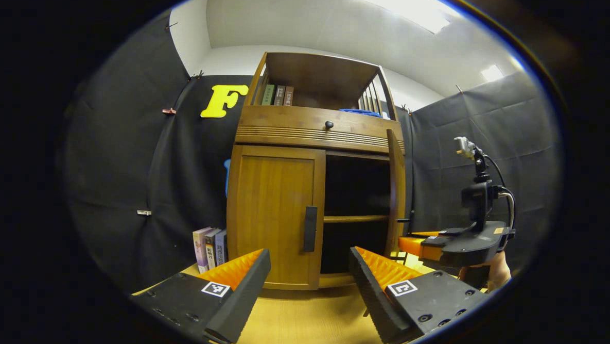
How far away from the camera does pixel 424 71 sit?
155.5cm

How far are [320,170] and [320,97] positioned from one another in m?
0.707

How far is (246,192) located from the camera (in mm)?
437

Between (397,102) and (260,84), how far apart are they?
1345 mm

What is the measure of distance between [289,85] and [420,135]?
1171 millimetres

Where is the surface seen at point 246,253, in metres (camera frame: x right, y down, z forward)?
(-0.174, 0.273, 0.410)

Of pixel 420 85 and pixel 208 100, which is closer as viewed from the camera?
pixel 208 100

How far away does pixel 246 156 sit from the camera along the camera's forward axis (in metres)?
0.453

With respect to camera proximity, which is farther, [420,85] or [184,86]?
[420,85]

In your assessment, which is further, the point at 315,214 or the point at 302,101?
the point at 302,101

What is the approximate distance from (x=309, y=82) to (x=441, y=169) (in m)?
1.149

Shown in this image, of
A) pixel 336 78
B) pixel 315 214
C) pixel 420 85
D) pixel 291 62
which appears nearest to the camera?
pixel 315 214

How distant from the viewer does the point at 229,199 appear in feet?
1.383

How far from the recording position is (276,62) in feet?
2.230

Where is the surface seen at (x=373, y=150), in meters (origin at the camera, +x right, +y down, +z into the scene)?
(0.218, -0.078, 0.485)

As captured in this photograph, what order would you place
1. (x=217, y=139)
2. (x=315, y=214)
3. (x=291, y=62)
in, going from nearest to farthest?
(x=315, y=214), (x=291, y=62), (x=217, y=139)

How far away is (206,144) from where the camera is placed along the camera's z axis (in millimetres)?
846

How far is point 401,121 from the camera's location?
1.232m

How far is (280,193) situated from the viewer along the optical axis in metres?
0.450

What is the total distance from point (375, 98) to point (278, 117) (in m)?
0.643

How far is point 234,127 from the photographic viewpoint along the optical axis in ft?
2.970

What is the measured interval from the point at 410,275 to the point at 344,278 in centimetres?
56.0

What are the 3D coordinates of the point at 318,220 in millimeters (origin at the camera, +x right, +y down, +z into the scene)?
(39, 157, 446)
